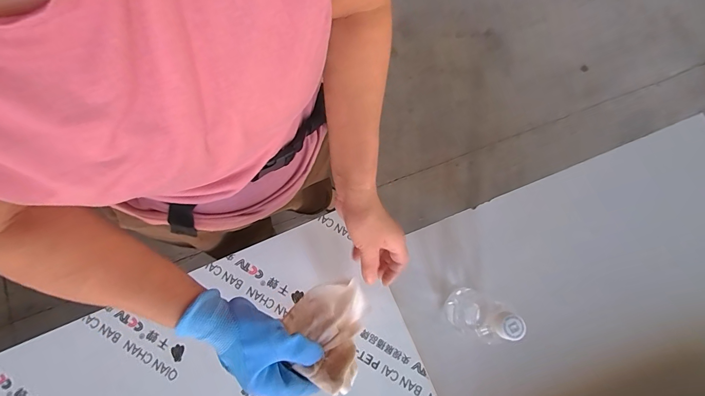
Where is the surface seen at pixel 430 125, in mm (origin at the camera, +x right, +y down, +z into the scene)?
(384, -356, 1683)

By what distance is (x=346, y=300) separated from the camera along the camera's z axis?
443 millimetres

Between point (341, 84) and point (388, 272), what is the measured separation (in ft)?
0.79

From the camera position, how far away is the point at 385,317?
21.57 inches

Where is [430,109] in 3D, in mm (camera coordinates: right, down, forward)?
(393, -445, 1713)

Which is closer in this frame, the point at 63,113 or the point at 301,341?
the point at 63,113

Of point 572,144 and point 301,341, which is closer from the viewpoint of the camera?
point 301,341

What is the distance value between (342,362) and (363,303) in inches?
3.94

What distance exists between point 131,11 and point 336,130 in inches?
9.02

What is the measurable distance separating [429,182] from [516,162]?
1.230 feet

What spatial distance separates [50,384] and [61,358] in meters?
0.04

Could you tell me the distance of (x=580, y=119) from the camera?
5.164 feet

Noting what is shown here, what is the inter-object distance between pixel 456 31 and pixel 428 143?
64.9 centimetres

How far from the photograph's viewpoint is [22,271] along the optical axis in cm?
30.9

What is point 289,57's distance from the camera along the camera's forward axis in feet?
0.78

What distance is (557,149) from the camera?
4.746 feet

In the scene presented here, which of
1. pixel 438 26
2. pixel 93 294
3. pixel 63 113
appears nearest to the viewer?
pixel 63 113

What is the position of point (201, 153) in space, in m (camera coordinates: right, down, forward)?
(-0.116, -0.035, 0.263)

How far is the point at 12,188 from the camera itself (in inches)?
8.83

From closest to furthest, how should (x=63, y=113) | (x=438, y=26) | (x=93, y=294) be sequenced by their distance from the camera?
(x=63, y=113), (x=93, y=294), (x=438, y=26)

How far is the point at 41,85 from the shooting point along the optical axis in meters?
0.18

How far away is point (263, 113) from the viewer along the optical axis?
26.7 centimetres

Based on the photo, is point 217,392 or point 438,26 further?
point 438,26
